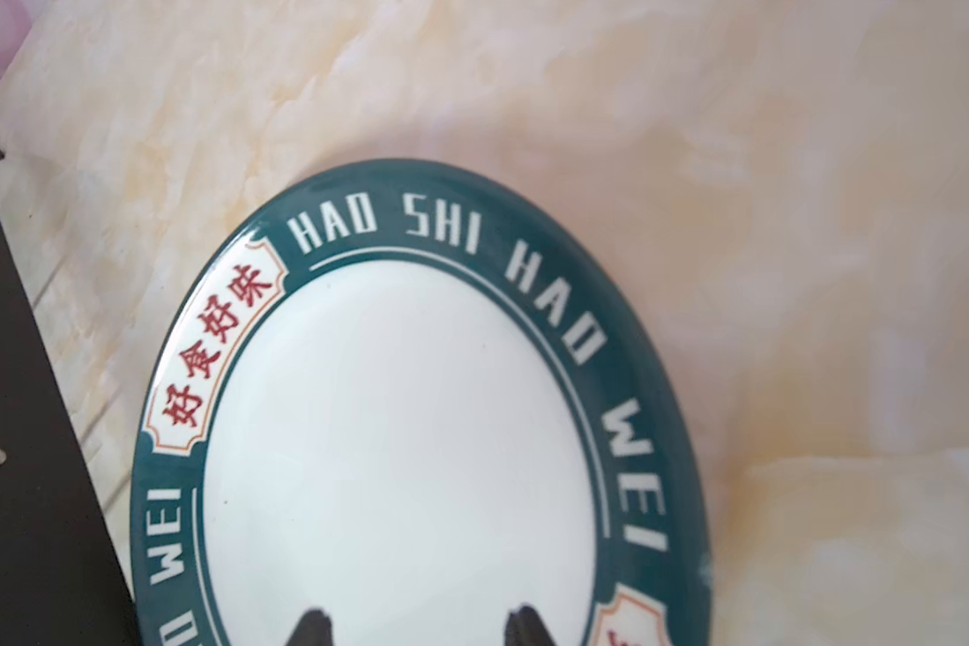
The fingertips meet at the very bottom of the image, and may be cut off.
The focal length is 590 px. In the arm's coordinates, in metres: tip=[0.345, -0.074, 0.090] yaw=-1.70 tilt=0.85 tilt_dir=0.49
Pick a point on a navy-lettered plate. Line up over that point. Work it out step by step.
Navy-lettered plate: at (413, 456)
Spot straight below the gripper: (566, 558)
Offset right in the image ~ -0.048 m
Offset up in the image ~ 0.024 m
Image right, in the arm's axes = (cos(yaw), sin(yaw)) = (cos(-1.70), sin(-1.70)) = (-0.129, -0.992)
Image up, in the arm's axes = (-sin(yaw), cos(yaw)) = (0.992, -0.129)
Move = offset right * image right + offset up * image up = -0.048 * (-0.129, -0.992) + 0.024 * (0.992, -0.129) = (0.030, 0.045) m
New position = tip + move = (0.345, -0.074) + (0.030, 0.045) = (0.375, -0.029) m
Distance to move = sqrt(0.030**2 + 0.045**2) = 0.054 m
Lined up to begin with (within 0.02 m)? 0.054 >= 0.02, so no
